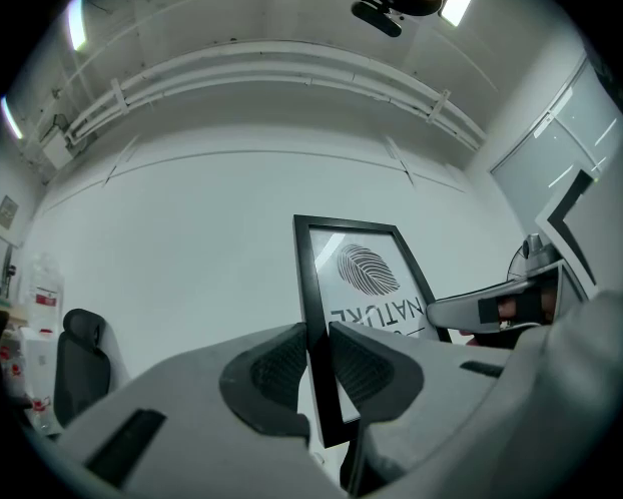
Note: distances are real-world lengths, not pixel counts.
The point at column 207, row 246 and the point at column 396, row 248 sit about 67.1 centimeters from each other.
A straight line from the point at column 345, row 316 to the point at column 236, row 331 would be 50.5 centimeters long.
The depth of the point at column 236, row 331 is 46.7 centimeters.
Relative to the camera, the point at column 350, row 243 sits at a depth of 16.1 centimeters.
